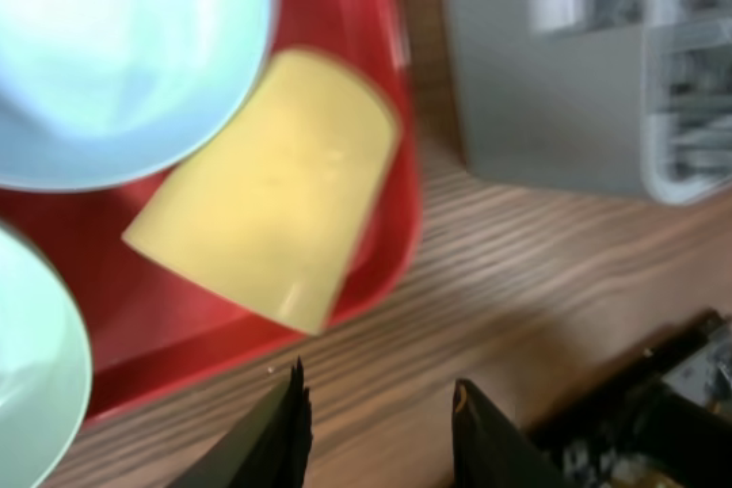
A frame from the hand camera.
Prompt: by how far is the small pale blue bowl @ (x=95, y=68) above or below the gripper axis in the wrist cam image
Response: Up 6.1 centimeters.

Prompt: gap between jaw tips and the red tray @ (x=190, y=365)?
Response: 12.4 centimeters.

Prompt: how much do we shift the wrist sideways to center the fingers on the small pale blue bowl @ (x=95, y=68)
Response: Left 9.9 centimeters.

Prompt: How far does the hand need to go straight ahead to be even with the small pale blue bowl @ (x=95, y=68)?
Response: 9.4 centimeters.

